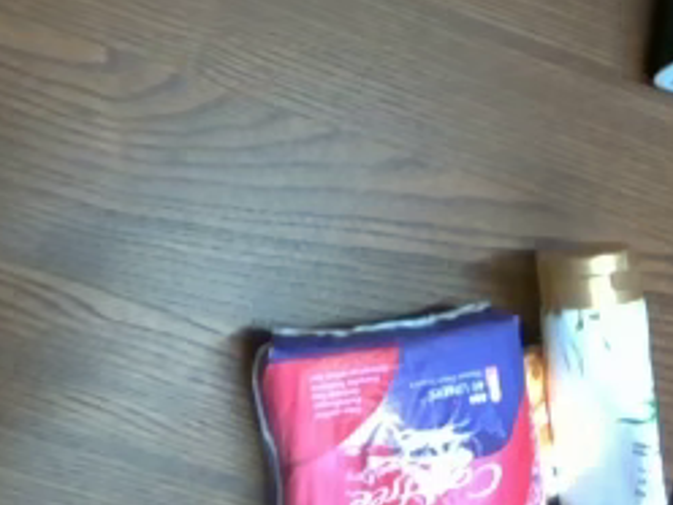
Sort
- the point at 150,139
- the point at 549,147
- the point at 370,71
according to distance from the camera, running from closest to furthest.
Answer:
the point at 150,139 < the point at 370,71 < the point at 549,147

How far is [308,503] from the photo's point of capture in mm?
422

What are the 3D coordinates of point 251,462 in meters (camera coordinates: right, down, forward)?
(-0.046, 0.109, 0.470)

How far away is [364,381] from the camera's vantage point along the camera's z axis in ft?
1.416

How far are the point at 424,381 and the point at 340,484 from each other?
0.208 feet

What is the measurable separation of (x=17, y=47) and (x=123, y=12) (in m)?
0.060

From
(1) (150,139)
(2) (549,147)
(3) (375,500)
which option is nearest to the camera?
(3) (375,500)

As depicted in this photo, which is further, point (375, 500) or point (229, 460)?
point (229, 460)

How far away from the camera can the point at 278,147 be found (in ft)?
1.582

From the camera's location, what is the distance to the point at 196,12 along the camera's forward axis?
471 millimetres

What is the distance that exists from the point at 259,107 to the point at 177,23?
0.210ft

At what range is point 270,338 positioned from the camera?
45.3 cm

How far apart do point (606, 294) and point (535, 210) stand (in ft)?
0.268

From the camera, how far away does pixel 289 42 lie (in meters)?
0.487

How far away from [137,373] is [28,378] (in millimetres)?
55

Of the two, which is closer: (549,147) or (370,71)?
(370,71)

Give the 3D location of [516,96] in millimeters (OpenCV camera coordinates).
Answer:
(103, -92, 532)

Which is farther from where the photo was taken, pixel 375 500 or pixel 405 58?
pixel 405 58

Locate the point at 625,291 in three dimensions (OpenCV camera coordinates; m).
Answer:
(0.141, 0.018, 0.470)

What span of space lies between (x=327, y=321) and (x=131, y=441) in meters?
0.121

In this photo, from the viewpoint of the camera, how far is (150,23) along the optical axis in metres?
0.462

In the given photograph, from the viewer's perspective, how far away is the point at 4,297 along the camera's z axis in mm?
430

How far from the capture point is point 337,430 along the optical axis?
425mm
